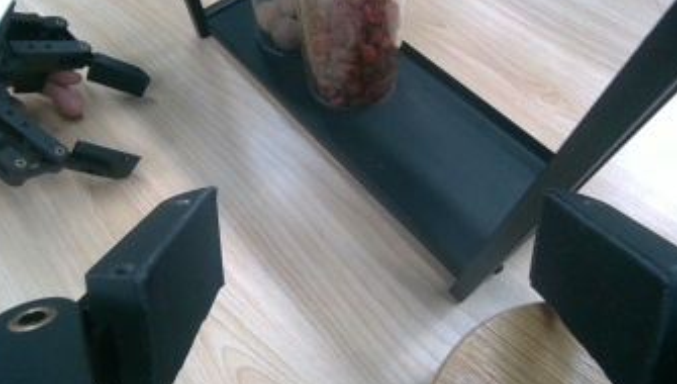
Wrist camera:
Input: Need depth of the point at x=671, y=332 from the camera.
Output: 62 millimeters.
Input: depth check: the point at x=320, y=352 vs the point at x=528, y=1, which is farther
Output: The point at x=528, y=1 is more distant.
Input: Quick one: depth of the point at x=393, y=288?
Output: It's about 260 millimeters away.
Input: The point at x=7, y=255 — depth?
Output: Estimated at 283 millimeters.
Input: Guess how far the point at x=134, y=207 is from the lens.
Output: Somewhere near 295 millimeters.
Input: What depth does the camera see the point at x=639, y=279 at?
Output: 66 millimeters.
